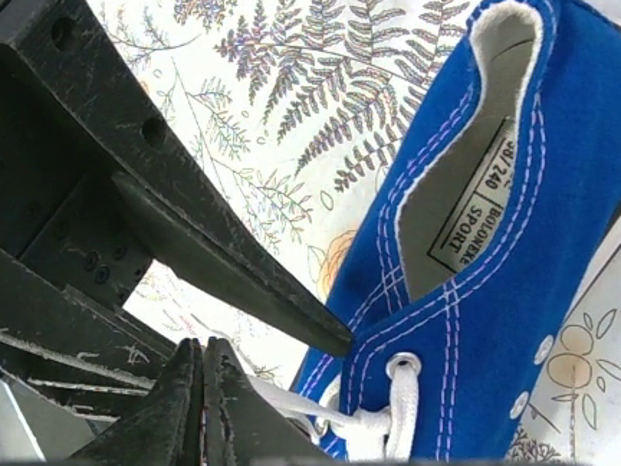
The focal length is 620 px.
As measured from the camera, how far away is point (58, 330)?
13.5 centimetres

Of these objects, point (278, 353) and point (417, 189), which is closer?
point (417, 189)

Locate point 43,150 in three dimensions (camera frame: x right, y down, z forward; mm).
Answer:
(-69, -22, 153)

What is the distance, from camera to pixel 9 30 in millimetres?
130

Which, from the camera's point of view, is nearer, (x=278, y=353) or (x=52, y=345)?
(x=52, y=345)

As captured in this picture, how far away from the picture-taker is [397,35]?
0.249 m

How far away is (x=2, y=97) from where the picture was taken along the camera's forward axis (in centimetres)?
14.0

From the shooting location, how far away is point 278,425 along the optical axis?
0.090 meters

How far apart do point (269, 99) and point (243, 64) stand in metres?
0.025

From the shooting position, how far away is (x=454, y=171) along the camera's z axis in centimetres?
17.0

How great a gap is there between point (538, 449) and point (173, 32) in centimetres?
25.5

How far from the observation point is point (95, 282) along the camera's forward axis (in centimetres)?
17.9

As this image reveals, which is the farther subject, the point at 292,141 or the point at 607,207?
the point at 292,141

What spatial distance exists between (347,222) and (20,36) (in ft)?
0.509

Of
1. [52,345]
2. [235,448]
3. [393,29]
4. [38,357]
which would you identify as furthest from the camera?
[393,29]

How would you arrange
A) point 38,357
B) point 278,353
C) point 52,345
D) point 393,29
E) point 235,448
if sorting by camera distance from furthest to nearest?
point 278,353 → point 393,29 → point 38,357 → point 52,345 → point 235,448

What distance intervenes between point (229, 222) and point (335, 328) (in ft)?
0.138

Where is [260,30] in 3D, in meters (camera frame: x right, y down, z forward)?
(-0.024, -0.092, 0.289)

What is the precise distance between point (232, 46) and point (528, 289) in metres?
0.192

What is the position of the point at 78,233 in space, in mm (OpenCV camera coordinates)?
(-66, 0, 169)

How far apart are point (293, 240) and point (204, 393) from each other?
0.171 metres

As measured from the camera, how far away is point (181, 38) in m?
0.322

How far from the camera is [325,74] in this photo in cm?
26.8
